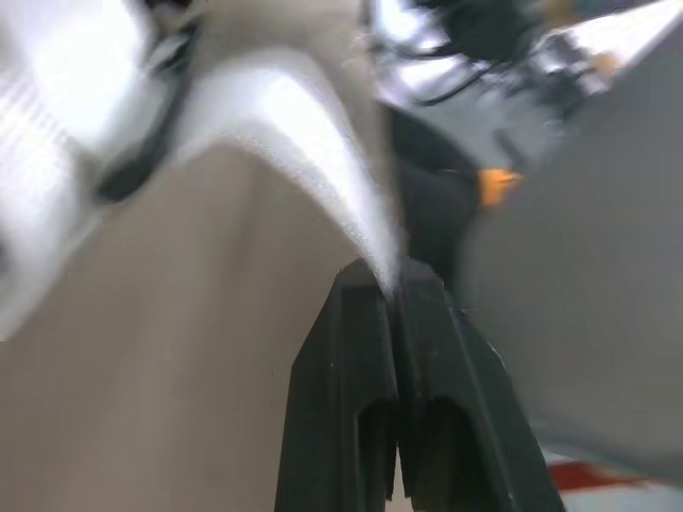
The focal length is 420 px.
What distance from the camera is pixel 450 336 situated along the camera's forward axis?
65mm

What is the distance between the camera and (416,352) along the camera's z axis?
62 millimetres

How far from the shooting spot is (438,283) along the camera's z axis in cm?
7.4

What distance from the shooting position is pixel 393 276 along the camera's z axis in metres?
0.074

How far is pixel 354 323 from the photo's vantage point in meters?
0.066

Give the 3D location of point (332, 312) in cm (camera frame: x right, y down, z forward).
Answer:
(-0.2, 1.0, 6.9)

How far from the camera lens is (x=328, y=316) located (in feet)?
0.227

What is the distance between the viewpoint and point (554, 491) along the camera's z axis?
5.2cm

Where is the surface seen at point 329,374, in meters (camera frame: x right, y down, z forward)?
(-0.002, 0.018, 0.061)

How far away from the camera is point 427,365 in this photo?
6.0cm

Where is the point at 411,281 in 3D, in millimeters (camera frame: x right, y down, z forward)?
(12, 5, 74)

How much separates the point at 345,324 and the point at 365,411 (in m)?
0.014

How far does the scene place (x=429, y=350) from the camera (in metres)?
0.062
